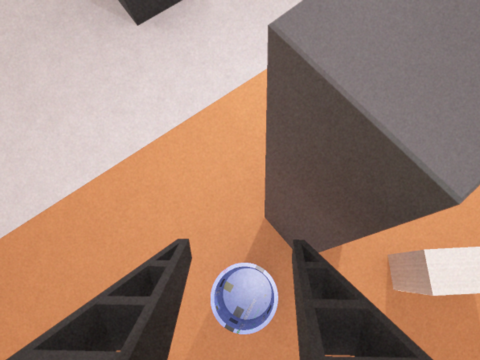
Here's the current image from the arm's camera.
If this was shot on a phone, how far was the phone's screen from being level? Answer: 18°
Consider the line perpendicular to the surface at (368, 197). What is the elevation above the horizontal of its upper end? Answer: 0°
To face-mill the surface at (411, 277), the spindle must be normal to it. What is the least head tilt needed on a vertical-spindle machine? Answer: 90°
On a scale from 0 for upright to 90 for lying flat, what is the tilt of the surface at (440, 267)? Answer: 90°
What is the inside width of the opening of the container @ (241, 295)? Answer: 5.1cm
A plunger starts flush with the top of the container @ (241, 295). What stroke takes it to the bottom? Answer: 4.8cm
